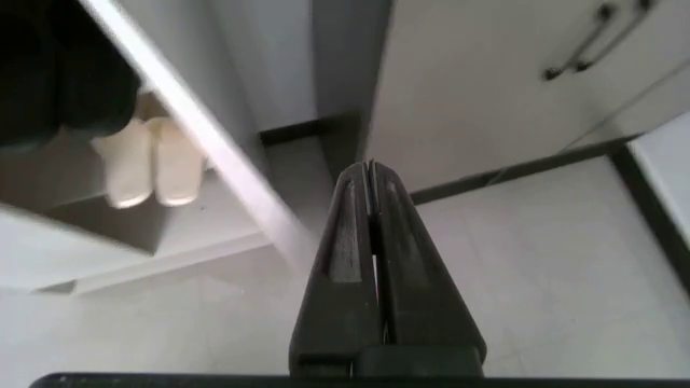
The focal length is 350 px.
The surface at column 91, row 58 sits 39 cm from the camera.
The distance between the lens and the surface at column 115, row 163 is 59 cm.
The surface at column 565, row 322 appears at a camera distance of 94 cm.
The surface at column 72, row 333 is at a depth of 88 cm.
The depth at the surface at column 443, row 202 is 102 cm.
The surface at column 107, row 332 is at a depth of 88 cm.
The range from the camera to the surface at column 623, row 343 is 94 cm.
